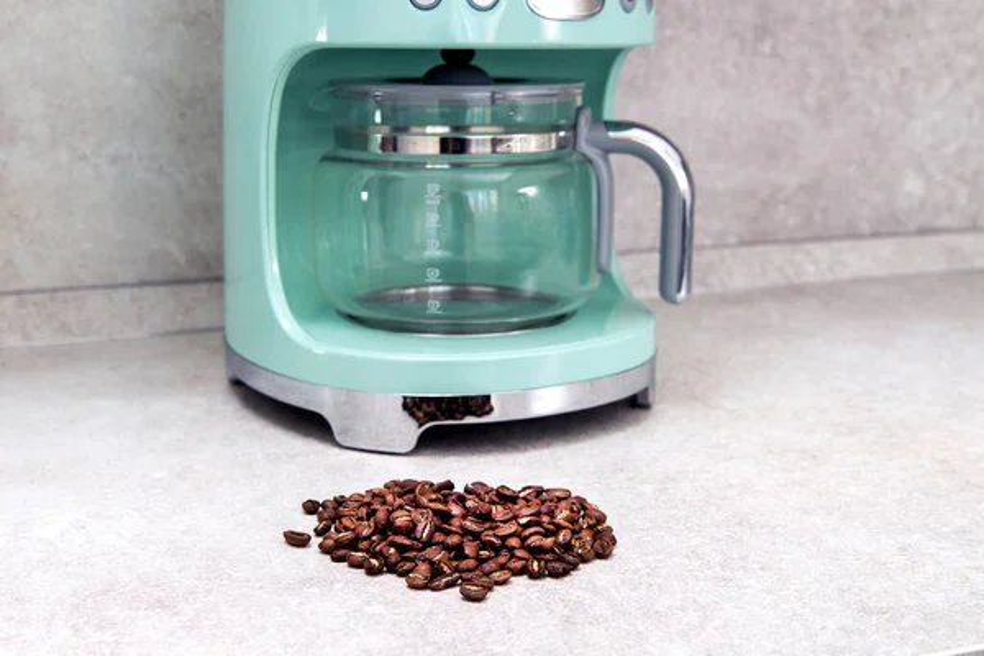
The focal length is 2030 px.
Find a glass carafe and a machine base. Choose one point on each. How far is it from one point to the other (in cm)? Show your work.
Glass carafe: at (458, 205), depth ≈ 107.9 cm
Machine base: at (433, 410), depth ≈ 104.1 cm
Gap across the image ≈ 10.8 cm
Depth gap = 107.9 − 104.1 = 3.8 cm
Total distance = √(gap across the image² + depth gap²) = √(10.8² + 3.8²) = 11.4 cm
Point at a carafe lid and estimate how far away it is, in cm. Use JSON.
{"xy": [455, 94], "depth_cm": 104.6}
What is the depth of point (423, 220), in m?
1.083
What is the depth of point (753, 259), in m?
1.463
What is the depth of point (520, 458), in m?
1.051
